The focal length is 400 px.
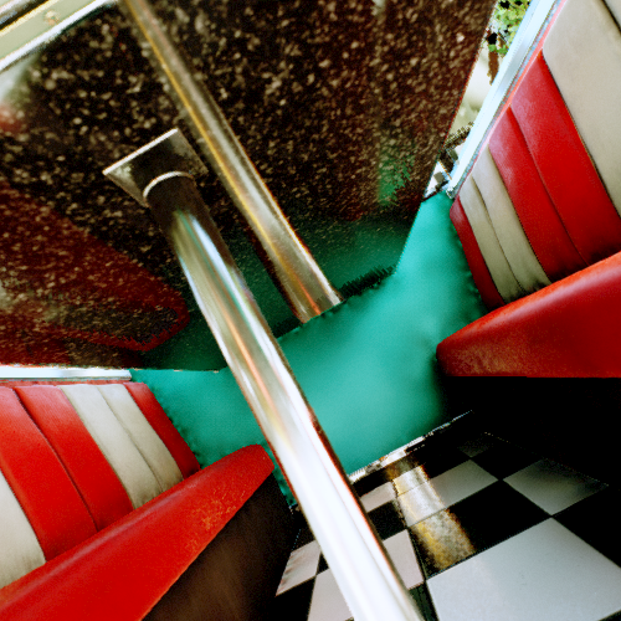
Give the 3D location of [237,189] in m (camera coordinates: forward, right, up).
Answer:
(0.65, -0.12, 0.19)

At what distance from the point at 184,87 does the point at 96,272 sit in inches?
14.2

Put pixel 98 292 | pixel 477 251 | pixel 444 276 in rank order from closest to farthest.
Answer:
1. pixel 98 292
2. pixel 477 251
3. pixel 444 276

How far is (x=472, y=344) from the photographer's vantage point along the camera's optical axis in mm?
1224

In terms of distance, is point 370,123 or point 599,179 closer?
point 370,123

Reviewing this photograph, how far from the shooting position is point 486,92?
81.7 inches

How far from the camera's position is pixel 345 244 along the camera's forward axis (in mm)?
1183

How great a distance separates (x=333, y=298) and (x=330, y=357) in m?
0.33

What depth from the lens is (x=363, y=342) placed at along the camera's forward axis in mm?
1955

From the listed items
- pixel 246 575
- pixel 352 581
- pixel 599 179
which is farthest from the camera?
pixel 246 575

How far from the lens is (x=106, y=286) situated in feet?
2.34

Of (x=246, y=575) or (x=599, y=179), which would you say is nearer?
(x=599, y=179)

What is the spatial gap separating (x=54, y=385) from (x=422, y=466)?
62.6 inches

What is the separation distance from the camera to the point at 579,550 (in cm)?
76

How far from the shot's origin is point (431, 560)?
0.99m

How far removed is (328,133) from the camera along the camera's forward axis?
641mm

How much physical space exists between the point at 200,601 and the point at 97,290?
0.76 metres

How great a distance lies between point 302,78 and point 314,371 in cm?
157

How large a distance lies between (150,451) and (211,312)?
1.43 metres

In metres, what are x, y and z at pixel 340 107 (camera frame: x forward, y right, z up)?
(0.60, 0.04, 0.30)

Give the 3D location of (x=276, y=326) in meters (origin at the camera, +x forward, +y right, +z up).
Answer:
(1.72, -0.15, -0.07)

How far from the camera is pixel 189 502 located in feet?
3.37

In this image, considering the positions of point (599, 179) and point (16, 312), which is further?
point (599, 179)
